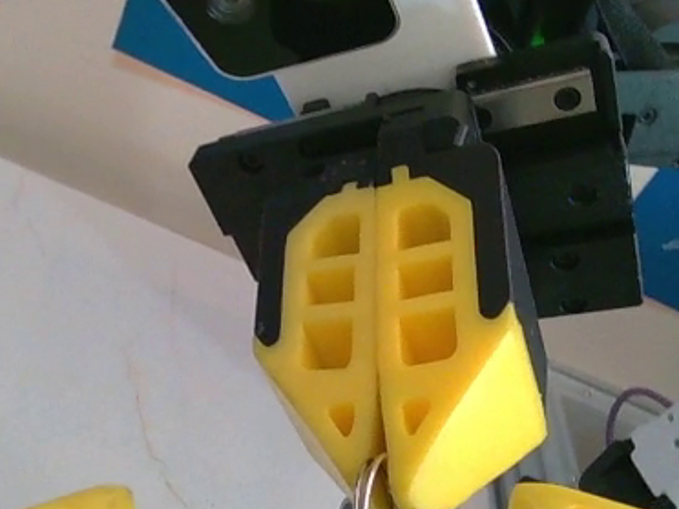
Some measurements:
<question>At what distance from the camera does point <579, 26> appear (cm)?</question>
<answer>23.1</answer>
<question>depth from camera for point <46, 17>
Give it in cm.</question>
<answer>68.6</answer>
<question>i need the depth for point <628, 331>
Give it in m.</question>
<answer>0.831</answer>
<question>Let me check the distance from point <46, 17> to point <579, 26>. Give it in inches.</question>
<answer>23.7</answer>
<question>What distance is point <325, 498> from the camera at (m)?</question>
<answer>0.547</answer>
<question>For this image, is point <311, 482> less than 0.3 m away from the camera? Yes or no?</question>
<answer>No</answer>
